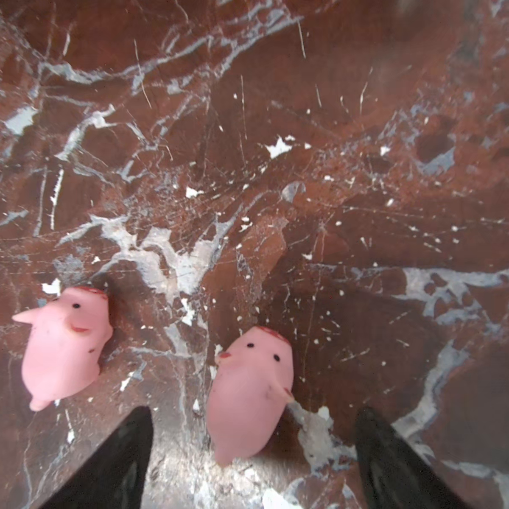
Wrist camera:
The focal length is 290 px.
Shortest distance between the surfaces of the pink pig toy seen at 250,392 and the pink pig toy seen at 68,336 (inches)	2.2 inches
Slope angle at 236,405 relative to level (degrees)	8 deg
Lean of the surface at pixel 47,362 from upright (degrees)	84 deg
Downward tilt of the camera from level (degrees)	78 deg
